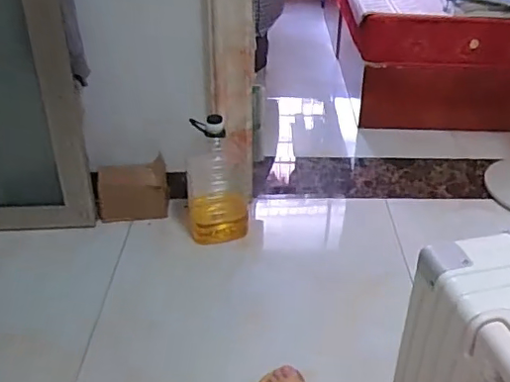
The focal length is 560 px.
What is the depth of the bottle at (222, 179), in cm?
159.1
